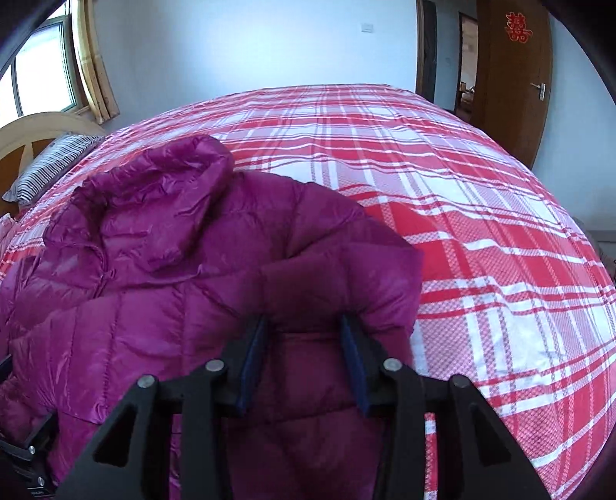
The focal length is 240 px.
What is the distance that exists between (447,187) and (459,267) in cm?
11.4

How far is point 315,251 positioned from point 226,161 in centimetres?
9.1

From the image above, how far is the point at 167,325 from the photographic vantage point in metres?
0.107

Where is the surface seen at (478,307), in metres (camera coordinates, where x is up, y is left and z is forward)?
(-0.027, -0.109, 0.113)

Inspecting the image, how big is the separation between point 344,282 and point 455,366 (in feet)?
0.253

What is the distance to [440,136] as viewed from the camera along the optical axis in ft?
1.026

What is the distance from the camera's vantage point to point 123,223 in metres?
0.188

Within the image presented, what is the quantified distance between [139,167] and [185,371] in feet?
0.650

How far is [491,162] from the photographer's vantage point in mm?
255

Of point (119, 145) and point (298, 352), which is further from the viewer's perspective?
point (119, 145)

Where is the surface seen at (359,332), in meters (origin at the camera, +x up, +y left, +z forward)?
(-0.030, -0.025, 0.096)

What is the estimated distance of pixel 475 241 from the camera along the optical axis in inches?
5.85

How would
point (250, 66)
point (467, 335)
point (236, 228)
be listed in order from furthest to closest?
point (250, 66) > point (236, 228) > point (467, 335)

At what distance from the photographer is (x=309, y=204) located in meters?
0.163

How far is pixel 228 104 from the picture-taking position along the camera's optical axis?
623 millimetres

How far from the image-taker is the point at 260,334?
0.097m

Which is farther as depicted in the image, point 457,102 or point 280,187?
point 457,102
